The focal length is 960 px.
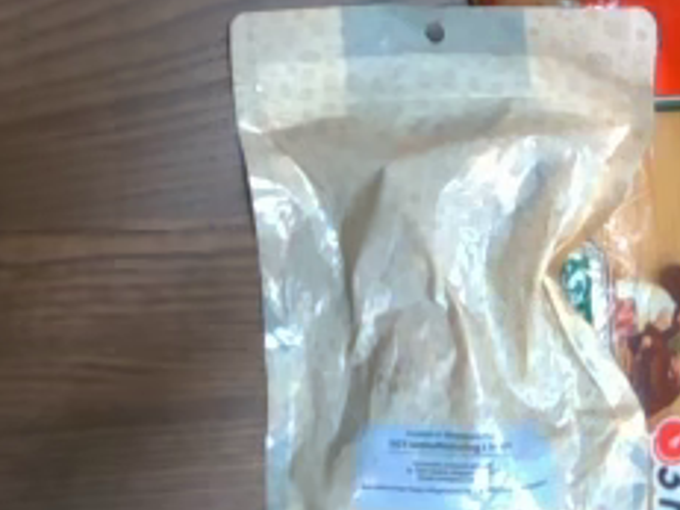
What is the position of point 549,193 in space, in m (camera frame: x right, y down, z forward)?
(0.075, -0.023, 0.347)

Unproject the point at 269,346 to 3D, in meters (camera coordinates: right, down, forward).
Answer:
(-0.029, 0.036, 0.388)

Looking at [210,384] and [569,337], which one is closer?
[569,337]

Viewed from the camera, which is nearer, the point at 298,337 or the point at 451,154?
the point at 451,154

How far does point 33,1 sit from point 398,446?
0.726 feet

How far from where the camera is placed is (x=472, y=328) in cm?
35.1

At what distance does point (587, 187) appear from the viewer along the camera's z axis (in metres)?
0.350

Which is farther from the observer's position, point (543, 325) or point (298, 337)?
point (298, 337)

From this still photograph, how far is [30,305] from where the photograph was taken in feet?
1.227

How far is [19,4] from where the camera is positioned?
362 millimetres

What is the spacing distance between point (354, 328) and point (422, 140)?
0.258 ft

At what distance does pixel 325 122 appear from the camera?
384 millimetres

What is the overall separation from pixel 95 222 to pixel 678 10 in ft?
0.801

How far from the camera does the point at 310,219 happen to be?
385 mm

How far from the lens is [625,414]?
0.369 meters

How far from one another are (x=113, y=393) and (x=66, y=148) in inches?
3.88

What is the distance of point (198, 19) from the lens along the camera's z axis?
0.373m

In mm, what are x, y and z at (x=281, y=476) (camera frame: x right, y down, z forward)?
(-24, 89, 395)

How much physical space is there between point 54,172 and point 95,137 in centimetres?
2.1

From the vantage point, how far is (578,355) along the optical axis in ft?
1.184

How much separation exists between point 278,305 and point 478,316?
82 millimetres
